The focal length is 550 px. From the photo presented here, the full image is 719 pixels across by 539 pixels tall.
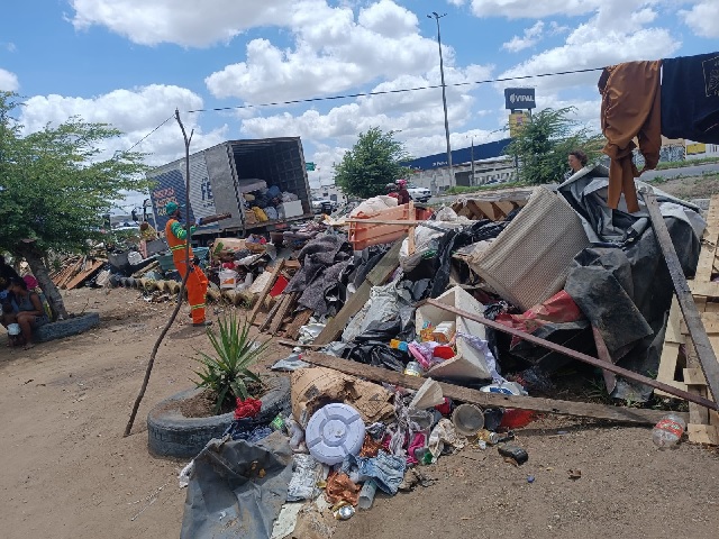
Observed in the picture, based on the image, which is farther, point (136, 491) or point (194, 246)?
point (194, 246)

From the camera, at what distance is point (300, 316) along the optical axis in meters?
7.43

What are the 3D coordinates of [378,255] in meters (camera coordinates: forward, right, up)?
(7.05, 0.24, 0.18)

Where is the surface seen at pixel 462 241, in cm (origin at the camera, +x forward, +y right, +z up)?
(602, 112, 30)

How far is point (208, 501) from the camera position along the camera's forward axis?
333 cm

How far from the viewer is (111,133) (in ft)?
35.7

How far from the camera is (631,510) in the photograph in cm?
292

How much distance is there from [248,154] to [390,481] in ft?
46.2

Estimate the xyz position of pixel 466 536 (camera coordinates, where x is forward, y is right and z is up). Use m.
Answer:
(2.94, 0.57, -1.43)

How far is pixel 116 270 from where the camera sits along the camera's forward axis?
583 inches

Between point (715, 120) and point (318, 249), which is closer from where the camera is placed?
point (715, 120)

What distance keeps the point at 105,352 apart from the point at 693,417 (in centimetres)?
721

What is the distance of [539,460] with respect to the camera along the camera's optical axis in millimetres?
3545

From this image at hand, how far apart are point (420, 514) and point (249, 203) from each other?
12604mm

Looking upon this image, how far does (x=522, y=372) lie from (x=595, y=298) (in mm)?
880

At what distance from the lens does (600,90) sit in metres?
4.52

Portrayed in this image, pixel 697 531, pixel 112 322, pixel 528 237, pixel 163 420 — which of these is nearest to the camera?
pixel 697 531

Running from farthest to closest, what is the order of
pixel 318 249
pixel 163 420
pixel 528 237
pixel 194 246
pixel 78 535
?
pixel 194 246
pixel 318 249
pixel 528 237
pixel 163 420
pixel 78 535

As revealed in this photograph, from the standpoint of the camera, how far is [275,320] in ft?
24.9

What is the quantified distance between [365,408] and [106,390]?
361 cm

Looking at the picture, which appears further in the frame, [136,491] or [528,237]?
[528,237]

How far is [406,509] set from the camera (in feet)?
10.7

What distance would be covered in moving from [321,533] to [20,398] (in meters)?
4.93
